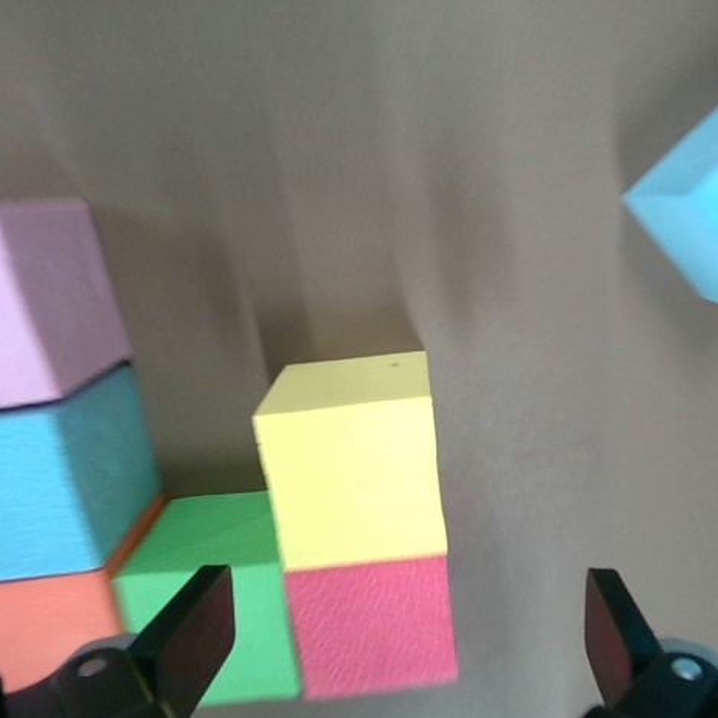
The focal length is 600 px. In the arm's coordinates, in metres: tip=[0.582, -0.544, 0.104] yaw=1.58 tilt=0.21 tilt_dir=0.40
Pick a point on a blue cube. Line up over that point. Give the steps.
Blue cube: at (42, 479)
Spot straight below the gripper: (406, 520)
Gap right in the picture ≈ -0.121 m
Gap up in the picture ≈ 0.019 m
Picture right, in the arm's axes = (cos(yaw), sin(yaw)) = (cos(1.58), sin(1.58)) = (-0.009, 1.000)
Picture up, in the arm's axes = (-sin(yaw), cos(yaw)) = (-1.000, -0.009)
Move = gap right × picture right + gap up × picture up = -0.121 × (-0.009, 1.000) + 0.019 × (-1.000, -0.009) = (-0.018, -0.121) m
Goal = tip + move = (0.582, -0.544) + (-0.018, -0.121) = (0.564, -0.665) m
Length of the move = √((-0.018)² + (-0.121)²) = 0.122 m
Already lined up (within 0.02 m)? 0.122 ≥ 0.02, so no
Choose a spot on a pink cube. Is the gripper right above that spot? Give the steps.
Pink cube: at (19, 301)
Spot straight below the gripper: (406, 520)
Gap right in the picture ≈ -0.117 m
Gap up in the picture ≈ 0.079 m
Picture right, in the arm's axes = (cos(yaw), sin(yaw)) = (cos(1.58), sin(1.58)) = (-0.009, 1.000)
Picture up, in the arm's axes = (-sin(yaw), cos(yaw)) = (-1.000, -0.009)
Move = gap right × picture right + gap up × picture up = -0.117 × (-0.009, 1.000) + 0.079 × (-1.000, -0.009) = (-0.078, -0.118) m
Goal = tip + move = (0.582, -0.544) + (-0.078, -0.118) = (0.504, -0.662) m
Length of the move = √((-0.078)² + (-0.118)²) = 0.141 m
Lined up (within 0.02 m)? 0.141 ≥ 0.02, so no
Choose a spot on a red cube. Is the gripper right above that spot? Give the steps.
Red cube: at (369, 624)
Spot straight below the gripper: (406, 520)
Gap right in the picture ≈ -0.015 m
Gap up in the picture ≈ -0.042 m
Picture right, in the arm's axes = (cos(yaw), sin(yaw)) = (cos(1.58), sin(1.58)) = (-0.009, 1.000)
Picture up, in the arm's axes = (-sin(yaw), cos(yaw)) = (-1.000, -0.009)
Move = gap right × picture right + gap up × picture up = -0.015 × (-0.009, 1.000) + (-0.042) × (-1.000, -0.009) = (0.042, -0.015) m
Goal = tip + move = (0.582, -0.544) + (0.042, -0.015) = (0.624, -0.559) m
Length of the move = √(0.042² + (-0.015)²) = 0.045 m
Lined up (within 0.02 m)? 0.045 ≥ 0.02, so no
